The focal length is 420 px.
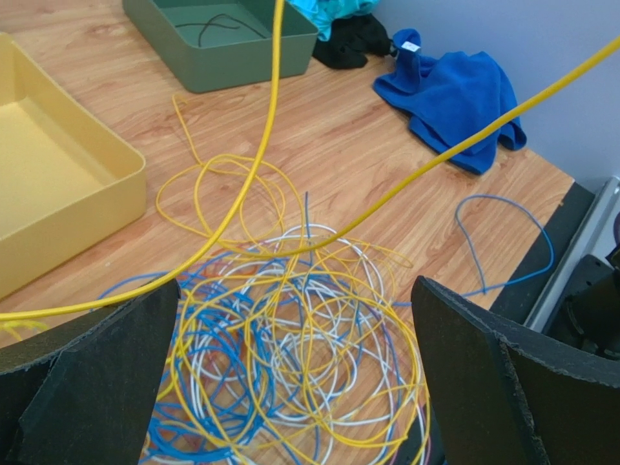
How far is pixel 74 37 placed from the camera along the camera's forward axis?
0.492 m

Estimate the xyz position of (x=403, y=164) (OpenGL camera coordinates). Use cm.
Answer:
(11.1, 8.1, -50.7)

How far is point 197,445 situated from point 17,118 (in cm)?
34.9

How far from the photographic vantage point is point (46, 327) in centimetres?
28.3

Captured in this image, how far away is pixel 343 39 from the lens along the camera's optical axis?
24.50 inches

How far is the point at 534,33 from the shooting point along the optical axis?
58.0cm

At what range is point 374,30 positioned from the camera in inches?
25.59

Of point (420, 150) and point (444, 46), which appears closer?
point (420, 150)

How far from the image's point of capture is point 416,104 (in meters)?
0.559

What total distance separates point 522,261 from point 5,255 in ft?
1.550

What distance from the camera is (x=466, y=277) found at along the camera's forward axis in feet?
1.383

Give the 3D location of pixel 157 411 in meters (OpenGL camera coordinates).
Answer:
(-0.099, -0.116, -0.265)

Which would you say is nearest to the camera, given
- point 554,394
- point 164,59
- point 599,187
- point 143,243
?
point 554,394

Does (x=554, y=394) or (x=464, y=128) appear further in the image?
(x=464, y=128)

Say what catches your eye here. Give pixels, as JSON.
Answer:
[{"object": "lifted yellow strand", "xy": [255, 169]}]

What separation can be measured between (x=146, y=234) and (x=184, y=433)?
6.56 inches

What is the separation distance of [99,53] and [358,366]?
17.95 inches

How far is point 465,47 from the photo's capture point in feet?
2.101
